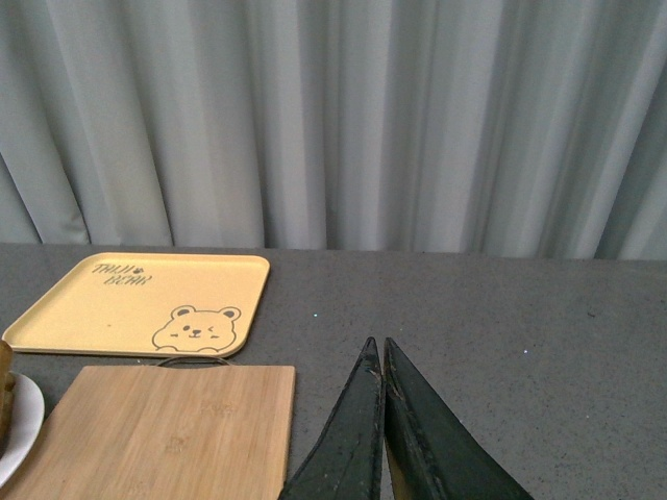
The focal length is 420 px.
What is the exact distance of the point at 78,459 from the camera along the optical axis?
0.368 m

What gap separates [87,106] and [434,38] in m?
0.503

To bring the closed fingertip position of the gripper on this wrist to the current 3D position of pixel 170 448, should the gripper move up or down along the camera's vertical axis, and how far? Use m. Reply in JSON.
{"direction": "down", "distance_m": 0.154}

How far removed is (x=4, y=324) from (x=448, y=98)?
699 mm

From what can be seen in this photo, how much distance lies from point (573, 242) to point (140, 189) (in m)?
0.736

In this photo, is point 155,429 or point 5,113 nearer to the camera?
point 155,429

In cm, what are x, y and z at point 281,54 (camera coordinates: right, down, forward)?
(-7.3, -28.2, 58.0)

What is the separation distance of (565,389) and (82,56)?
0.727 m

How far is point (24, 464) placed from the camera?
1.202 feet

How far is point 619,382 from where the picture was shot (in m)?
0.461

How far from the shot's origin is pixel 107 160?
2.058 feet

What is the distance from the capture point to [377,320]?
21.91 inches

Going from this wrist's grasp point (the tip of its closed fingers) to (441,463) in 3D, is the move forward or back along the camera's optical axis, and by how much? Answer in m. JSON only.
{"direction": "back", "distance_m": 0.038}

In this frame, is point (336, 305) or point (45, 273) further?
point (45, 273)

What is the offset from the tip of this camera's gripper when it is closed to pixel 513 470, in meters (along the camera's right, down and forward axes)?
(0.154, 0.172, 0.271)

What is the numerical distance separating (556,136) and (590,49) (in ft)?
0.392

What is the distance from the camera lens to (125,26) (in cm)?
55.7

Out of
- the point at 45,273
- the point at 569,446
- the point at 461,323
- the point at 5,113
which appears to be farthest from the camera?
the point at 45,273

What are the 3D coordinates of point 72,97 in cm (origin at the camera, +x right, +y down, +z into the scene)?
(-38.1, -23.0, 59.9)

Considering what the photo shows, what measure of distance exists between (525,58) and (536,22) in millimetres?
47

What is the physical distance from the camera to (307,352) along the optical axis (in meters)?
0.504

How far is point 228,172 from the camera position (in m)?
0.653

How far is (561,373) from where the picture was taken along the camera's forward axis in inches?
18.63

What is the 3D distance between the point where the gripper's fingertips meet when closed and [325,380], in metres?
0.382

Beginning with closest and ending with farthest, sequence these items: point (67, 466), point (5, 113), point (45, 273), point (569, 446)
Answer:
1. point (67, 466)
2. point (569, 446)
3. point (5, 113)
4. point (45, 273)

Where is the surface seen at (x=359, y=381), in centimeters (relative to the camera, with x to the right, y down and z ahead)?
(0.5, 2.5, 8.1)

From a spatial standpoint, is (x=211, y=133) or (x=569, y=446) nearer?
(x=569, y=446)
